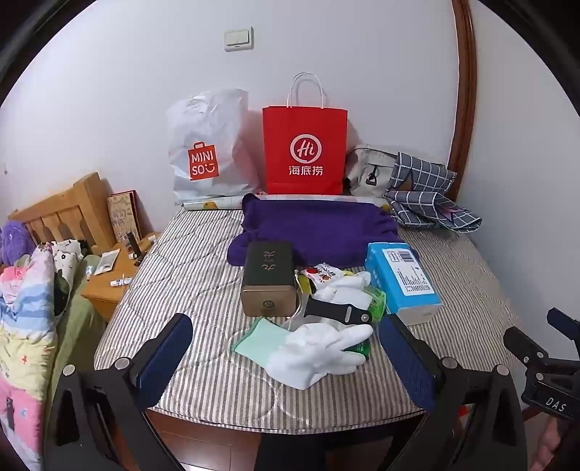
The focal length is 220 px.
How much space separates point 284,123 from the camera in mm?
521

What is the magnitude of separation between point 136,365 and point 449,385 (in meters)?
0.112

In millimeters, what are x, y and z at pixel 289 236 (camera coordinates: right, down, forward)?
(7, -34, 503)

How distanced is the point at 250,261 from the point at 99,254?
0.925m

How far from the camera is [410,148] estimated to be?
0.654 meters

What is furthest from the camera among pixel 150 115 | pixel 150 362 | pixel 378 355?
pixel 150 115

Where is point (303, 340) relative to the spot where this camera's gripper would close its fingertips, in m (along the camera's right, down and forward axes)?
(0.022, 0.078, 0.139)

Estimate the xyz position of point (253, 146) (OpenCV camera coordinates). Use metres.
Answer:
(-0.108, -0.341, 0.664)

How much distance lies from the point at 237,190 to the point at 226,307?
360mm

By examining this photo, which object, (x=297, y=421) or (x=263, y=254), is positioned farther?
(x=263, y=254)

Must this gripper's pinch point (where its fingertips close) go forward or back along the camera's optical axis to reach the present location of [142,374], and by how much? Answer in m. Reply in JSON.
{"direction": "back", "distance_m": 0.072}

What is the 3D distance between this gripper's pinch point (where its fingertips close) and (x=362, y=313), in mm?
180

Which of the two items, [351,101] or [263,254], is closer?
[263,254]

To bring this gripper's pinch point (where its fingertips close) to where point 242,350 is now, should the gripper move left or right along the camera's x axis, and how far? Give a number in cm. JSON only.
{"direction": "left", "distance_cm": 6.3}

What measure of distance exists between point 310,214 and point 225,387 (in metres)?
0.450

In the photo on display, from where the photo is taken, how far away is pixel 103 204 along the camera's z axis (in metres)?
0.697

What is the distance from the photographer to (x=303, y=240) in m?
0.494

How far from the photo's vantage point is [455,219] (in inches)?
19.22

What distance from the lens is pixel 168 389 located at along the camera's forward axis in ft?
0.785

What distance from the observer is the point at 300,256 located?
423mm

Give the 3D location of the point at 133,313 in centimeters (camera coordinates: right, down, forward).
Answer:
(-28.5, 11.5, 33.4)

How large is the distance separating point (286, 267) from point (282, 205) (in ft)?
0.889

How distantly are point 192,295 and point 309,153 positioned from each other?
0.465 m

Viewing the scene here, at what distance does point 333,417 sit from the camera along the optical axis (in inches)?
8.72

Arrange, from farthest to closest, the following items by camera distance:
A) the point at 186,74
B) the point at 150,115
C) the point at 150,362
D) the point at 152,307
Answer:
1. the point at 150,115
2. the point at 186,74
3. the point at 152,307
4. the point at 150,362

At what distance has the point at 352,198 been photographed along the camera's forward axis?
0.589 metres

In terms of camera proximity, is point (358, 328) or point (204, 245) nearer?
point (358, 328)
